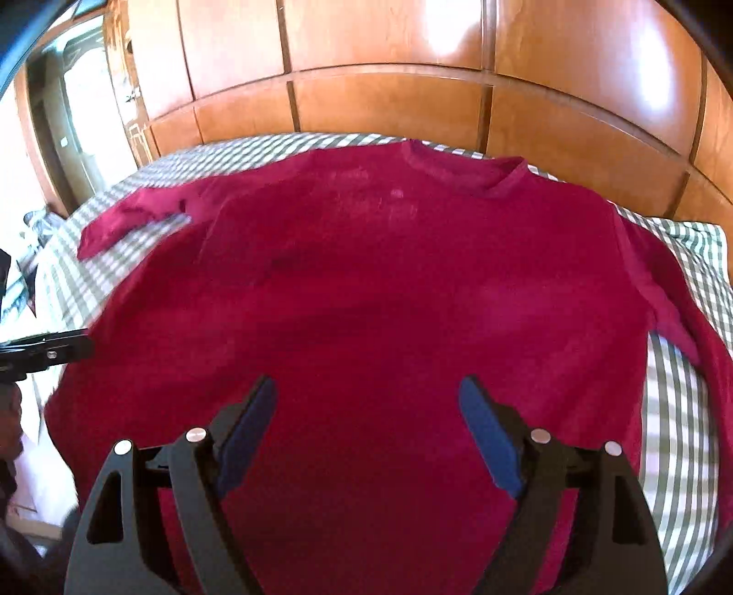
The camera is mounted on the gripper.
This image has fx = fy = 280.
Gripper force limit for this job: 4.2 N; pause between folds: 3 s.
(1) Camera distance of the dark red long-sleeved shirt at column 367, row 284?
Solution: 16.7 cm from the camera.
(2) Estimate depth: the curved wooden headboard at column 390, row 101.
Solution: Its depth is about 39.2 cm.
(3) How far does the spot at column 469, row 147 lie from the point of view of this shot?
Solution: I'd estimate 38.8 cm.
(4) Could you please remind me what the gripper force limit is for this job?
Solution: 4.2 N
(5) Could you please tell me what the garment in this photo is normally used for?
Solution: It is normally worn on the upper body to cover it and keep the wearer warm.
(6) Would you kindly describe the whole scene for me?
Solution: A dark red long-sleeved shirt is spread out on a bed with a checked cover, in front of a curved, paneled wooden headboard. Dark gripper fingers with blue pads reach in from the bottom of the view, and part of another dark device shows at the left edge.
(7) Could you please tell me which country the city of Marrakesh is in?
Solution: Morocco
